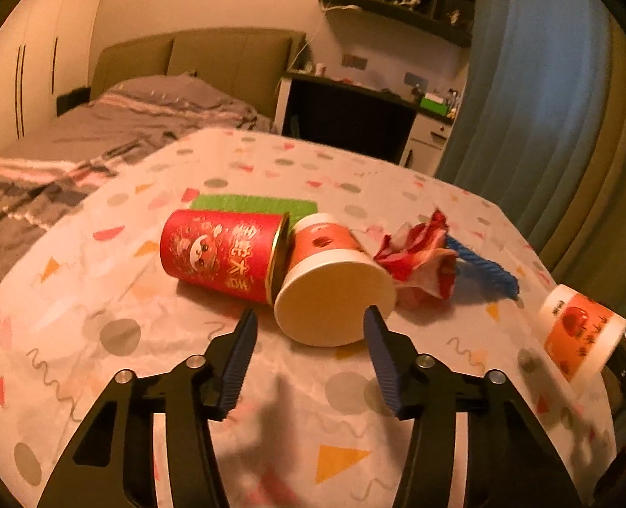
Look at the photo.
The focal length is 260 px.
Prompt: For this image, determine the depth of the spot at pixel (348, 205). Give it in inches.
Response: 13.1

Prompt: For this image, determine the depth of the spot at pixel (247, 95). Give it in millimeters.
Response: 1298

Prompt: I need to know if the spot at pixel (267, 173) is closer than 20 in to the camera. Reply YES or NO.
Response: YES

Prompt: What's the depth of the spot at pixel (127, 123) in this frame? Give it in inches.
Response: 35.1

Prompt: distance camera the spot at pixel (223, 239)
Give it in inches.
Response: 5.8

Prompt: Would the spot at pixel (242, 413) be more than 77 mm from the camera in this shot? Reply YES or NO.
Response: YES

